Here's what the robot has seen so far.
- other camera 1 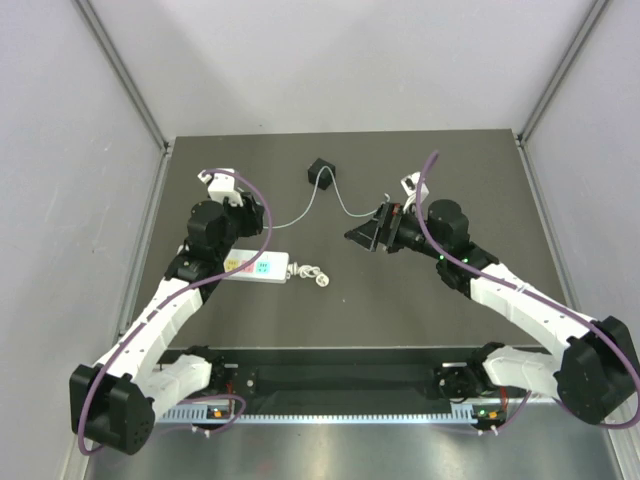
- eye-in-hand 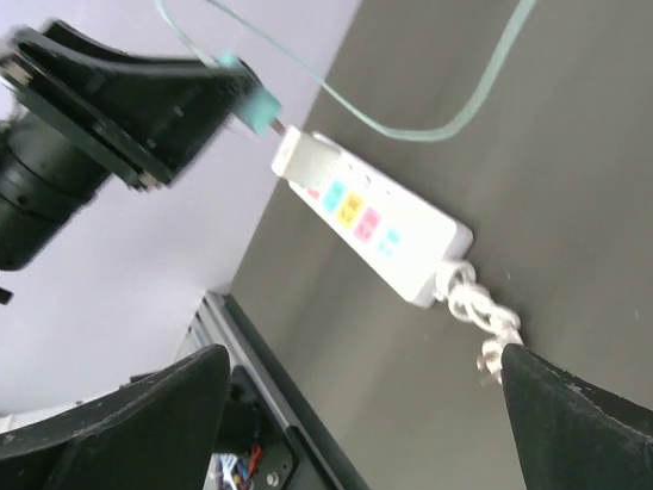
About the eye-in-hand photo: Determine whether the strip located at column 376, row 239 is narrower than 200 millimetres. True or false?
true

